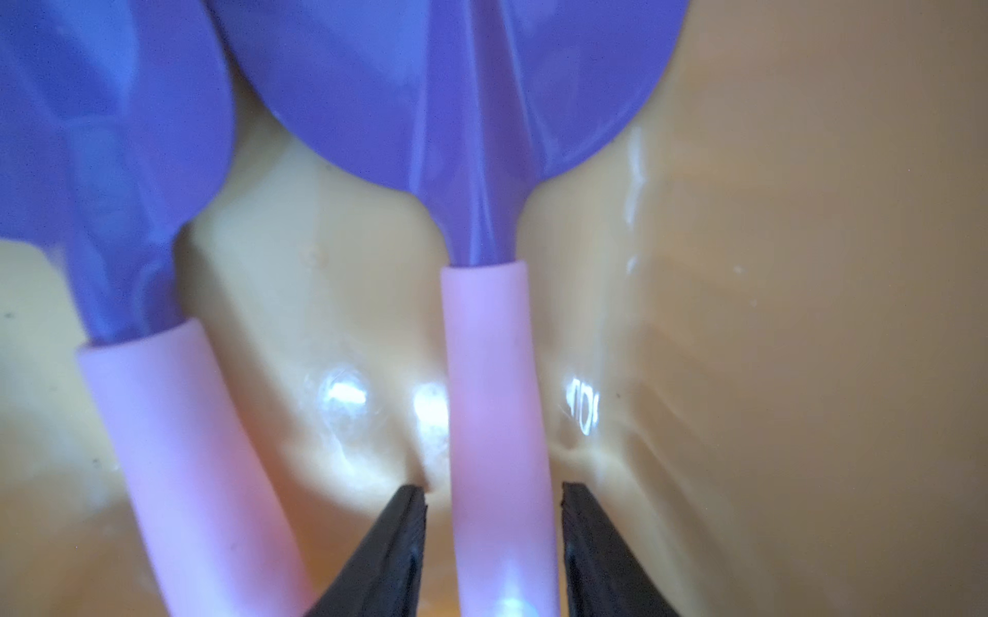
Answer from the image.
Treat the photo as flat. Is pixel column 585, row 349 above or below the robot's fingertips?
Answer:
above
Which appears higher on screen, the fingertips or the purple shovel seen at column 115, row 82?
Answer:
the purple shovel seen at column 115, row 82
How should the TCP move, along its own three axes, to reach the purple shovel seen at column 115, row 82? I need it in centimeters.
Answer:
left: 5.9, up: 9.3, forward: 0.1
